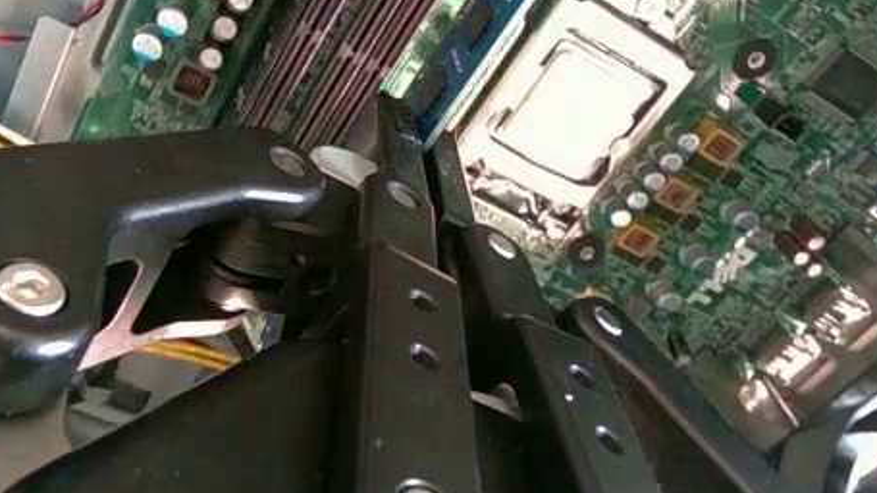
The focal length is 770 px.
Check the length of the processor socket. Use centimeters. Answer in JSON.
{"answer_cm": 6.5}
